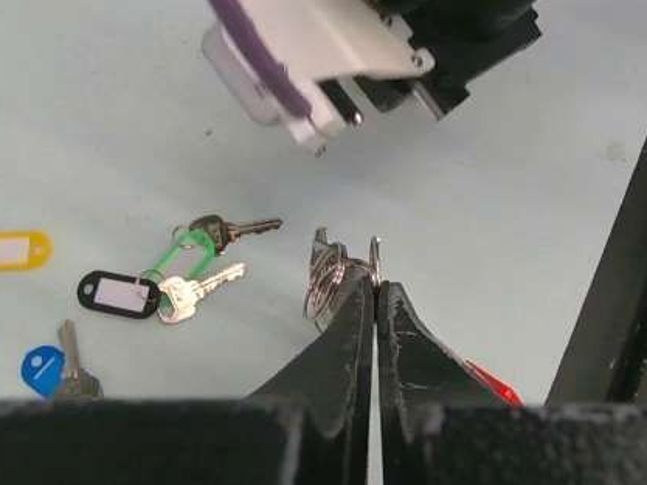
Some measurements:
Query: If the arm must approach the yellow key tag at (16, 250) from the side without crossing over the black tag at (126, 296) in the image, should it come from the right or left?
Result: Left.
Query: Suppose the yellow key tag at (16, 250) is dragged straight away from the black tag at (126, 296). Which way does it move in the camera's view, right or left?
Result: Left.
